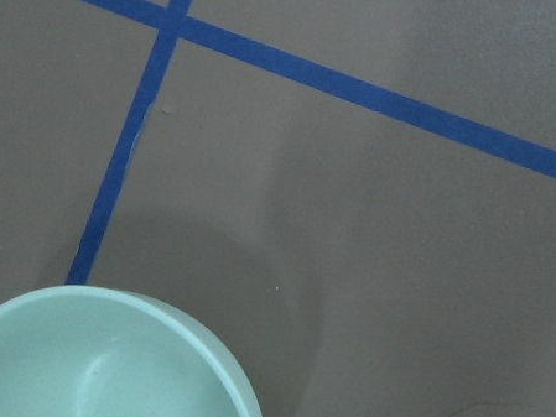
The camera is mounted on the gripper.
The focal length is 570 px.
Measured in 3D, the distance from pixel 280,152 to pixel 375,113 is 4.4cm.
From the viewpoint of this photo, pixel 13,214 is 28.0cm away.
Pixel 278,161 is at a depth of 24.6cm.
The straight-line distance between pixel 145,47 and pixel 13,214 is 10.1cm.
